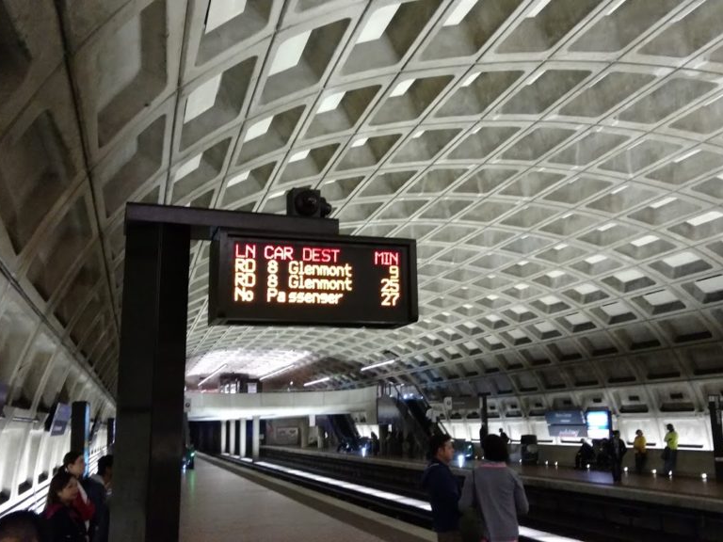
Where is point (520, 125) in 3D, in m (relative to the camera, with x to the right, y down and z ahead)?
(3.26, -2.99, 12.85)

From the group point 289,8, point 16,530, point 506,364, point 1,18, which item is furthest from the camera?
point 506,364

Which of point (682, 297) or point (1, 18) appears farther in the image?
point (682, 297)

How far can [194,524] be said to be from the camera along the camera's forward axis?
9516 mm

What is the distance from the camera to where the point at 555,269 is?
23572 mm

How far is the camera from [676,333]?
81.8 ft

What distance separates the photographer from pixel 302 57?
9.51m

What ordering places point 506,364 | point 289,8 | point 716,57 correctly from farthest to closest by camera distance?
1. point 506,364
2. point 716,57
3. point 289,8

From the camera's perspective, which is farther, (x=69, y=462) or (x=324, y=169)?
(x=324, y=169)

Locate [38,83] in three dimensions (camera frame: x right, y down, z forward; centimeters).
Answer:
(-275, -160, 533)

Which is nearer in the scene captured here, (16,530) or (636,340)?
(16,530)

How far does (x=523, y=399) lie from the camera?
3535 centimetres

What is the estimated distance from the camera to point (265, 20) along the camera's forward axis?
7597mm

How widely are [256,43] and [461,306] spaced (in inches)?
922

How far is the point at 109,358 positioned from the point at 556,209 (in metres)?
17.1

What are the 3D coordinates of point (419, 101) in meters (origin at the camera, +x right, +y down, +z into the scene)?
(1.08, -3.17, 11.68)

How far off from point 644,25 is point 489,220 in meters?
9.28

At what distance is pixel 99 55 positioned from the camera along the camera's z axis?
6176 millimetres

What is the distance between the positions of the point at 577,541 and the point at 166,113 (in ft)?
39.0

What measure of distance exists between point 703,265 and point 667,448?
6.30 metres

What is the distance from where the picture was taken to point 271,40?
7.91 metres

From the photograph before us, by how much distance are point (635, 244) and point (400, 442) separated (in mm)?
23018

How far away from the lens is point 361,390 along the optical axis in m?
45.2
